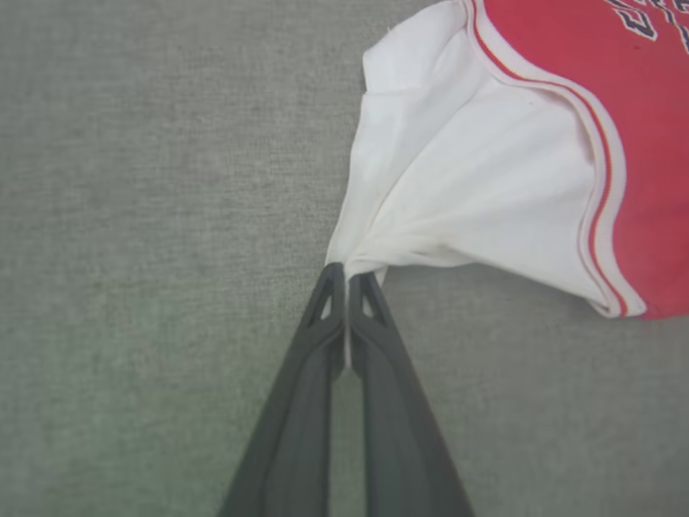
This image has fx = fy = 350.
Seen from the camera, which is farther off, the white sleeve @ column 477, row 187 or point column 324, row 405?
The white sleeve @ column 477, row 187.
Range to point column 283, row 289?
11.9 cm.
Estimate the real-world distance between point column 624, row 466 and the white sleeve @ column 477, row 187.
11.2 cm.
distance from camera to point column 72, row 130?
13.0 cm.
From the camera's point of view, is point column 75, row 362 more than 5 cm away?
Yep.
